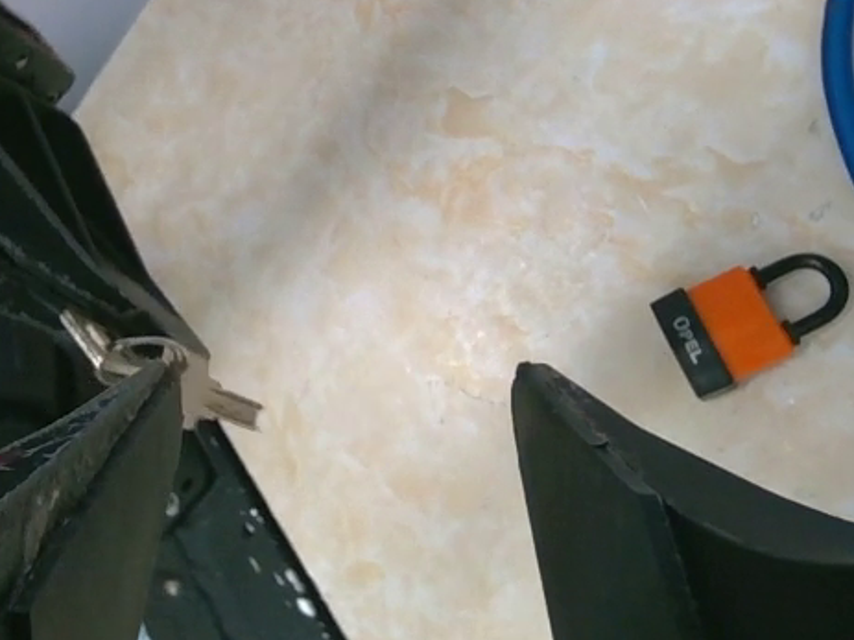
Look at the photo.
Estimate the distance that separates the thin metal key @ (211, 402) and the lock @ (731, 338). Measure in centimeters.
22.1 cm
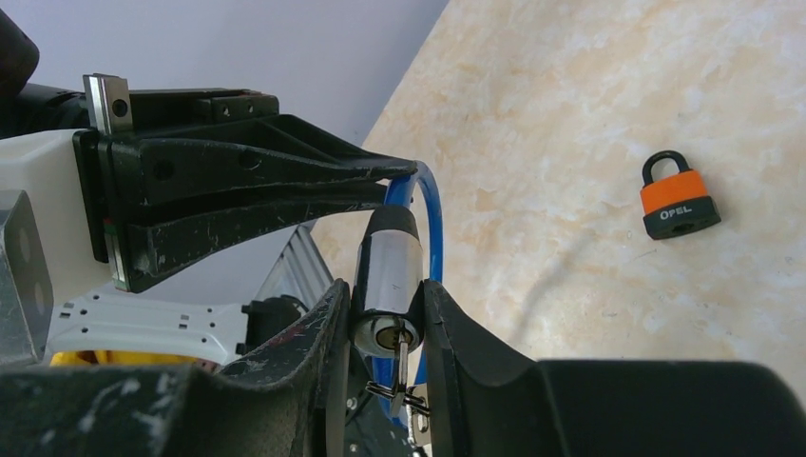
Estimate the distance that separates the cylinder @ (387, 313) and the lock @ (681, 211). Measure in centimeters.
27.3 cm
